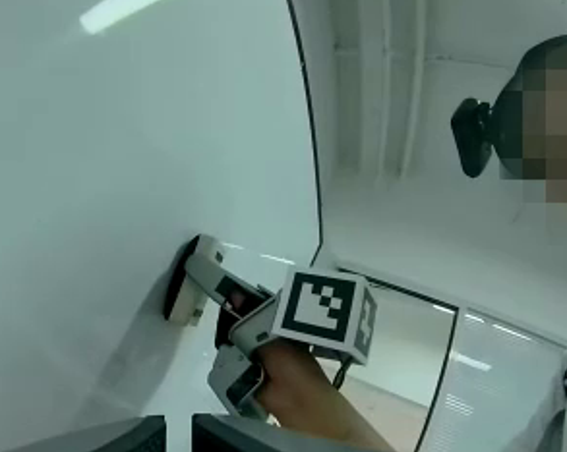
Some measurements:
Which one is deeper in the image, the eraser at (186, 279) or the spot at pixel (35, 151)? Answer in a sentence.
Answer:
Depth comparison of the spot at pixel (35, 151) and the eraser at (186, 279): the farther is the eraser at (186, 279).
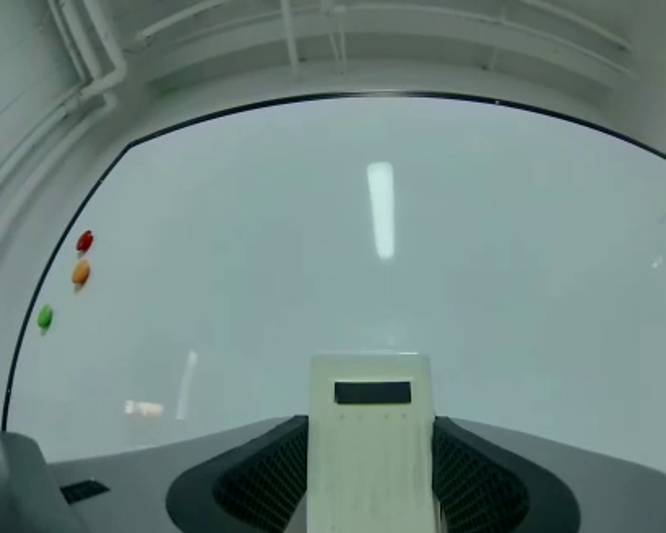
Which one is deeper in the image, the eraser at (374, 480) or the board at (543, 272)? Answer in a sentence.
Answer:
Depth comparison of the board at (543, 272) and the eraser at (374, 480): the farther is the board.
